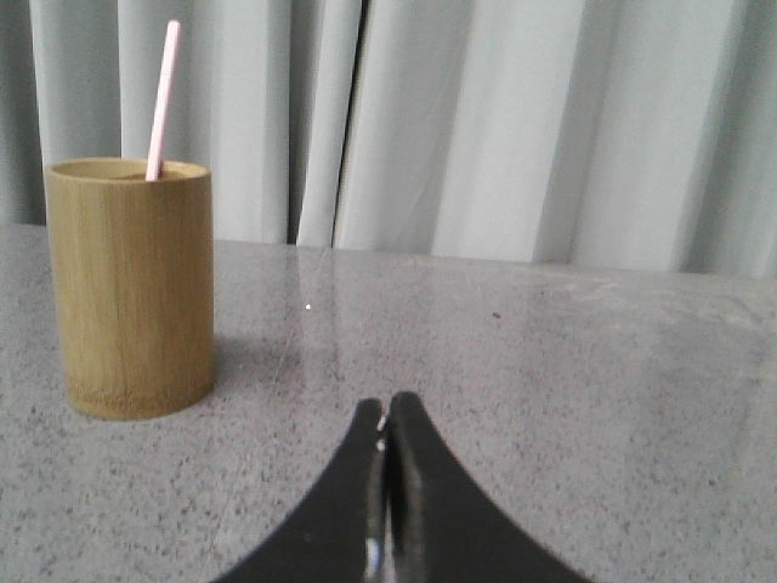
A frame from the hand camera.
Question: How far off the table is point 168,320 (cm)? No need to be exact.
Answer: Its height is 6 cm.

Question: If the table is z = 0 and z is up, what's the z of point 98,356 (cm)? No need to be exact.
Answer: It's 4 cm up.

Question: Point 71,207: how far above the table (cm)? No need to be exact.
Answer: Its height is 11 cm.

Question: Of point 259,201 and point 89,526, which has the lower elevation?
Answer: It's point 89,526.

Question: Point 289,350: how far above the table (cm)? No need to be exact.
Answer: It's 0 cm up.

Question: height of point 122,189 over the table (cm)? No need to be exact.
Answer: It's 12 cm up.

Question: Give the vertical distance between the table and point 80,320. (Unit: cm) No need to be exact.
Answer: Its height is 6 cm.

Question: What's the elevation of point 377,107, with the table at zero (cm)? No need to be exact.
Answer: Its height is 16 cm.

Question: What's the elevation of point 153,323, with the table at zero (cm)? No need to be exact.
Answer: Its height is 6 cm.

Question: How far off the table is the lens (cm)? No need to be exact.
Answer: The camera is at 18 cm.

